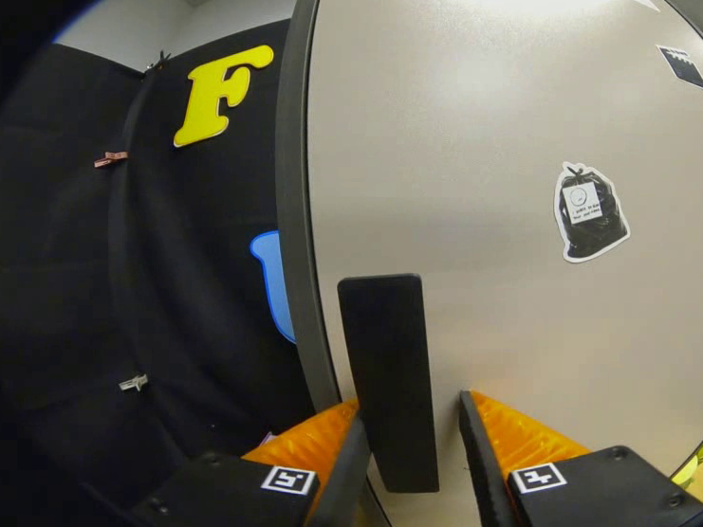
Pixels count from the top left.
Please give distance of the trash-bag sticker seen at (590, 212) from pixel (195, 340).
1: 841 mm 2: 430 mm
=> 1
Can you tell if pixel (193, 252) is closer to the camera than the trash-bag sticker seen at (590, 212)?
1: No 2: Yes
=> 1
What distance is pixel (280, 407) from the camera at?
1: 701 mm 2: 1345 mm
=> 1
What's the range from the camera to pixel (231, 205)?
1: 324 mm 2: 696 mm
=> 2
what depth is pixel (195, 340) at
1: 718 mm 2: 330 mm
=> 1
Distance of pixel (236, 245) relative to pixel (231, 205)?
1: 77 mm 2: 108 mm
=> 2
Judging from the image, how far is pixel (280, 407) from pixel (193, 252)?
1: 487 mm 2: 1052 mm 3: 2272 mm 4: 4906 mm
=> 1
